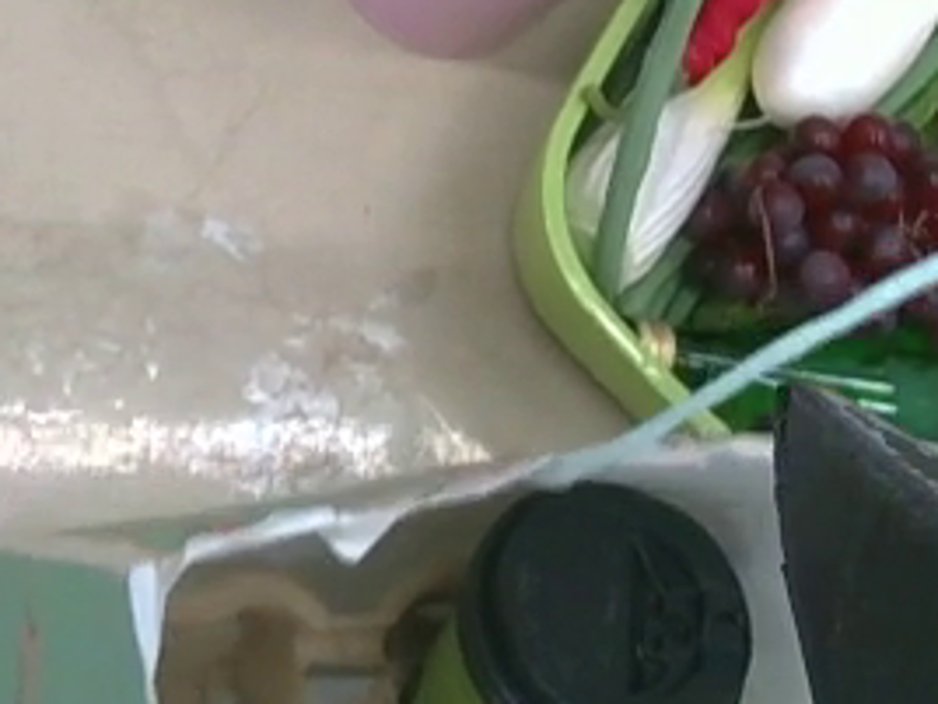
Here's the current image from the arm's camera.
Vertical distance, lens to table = 49.0 cm
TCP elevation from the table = 35.0 cm
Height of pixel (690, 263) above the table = 3.5 cm
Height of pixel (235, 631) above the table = 2.9 cm
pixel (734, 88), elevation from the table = 5.2 cm
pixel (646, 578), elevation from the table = 13.1 cm
